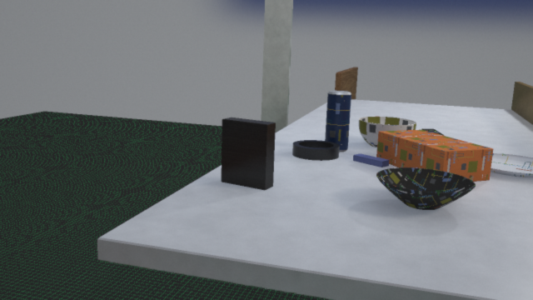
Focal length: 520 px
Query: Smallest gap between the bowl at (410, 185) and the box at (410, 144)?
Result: around 0.069 m
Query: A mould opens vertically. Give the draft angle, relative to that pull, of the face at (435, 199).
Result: around 48 degrees
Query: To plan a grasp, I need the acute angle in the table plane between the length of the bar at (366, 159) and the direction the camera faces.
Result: around 43 degrees
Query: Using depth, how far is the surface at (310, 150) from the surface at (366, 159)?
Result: around 0.117 m
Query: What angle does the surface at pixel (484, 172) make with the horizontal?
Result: around 90 degrees
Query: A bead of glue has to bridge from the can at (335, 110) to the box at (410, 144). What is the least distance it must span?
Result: around 0.084 m
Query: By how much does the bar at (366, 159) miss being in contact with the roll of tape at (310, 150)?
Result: around 0.035 m
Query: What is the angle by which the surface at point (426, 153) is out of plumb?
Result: around 0 degrees
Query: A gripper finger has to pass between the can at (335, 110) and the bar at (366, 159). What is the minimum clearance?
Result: around 0.069 m
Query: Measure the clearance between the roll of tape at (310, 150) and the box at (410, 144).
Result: around 0.079 m
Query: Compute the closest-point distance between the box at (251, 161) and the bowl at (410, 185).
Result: around 0.168 m
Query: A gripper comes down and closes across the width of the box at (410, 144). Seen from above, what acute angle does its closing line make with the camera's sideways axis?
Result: around 22 degrees
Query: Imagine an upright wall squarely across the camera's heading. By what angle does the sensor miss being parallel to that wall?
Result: around 12 degrees
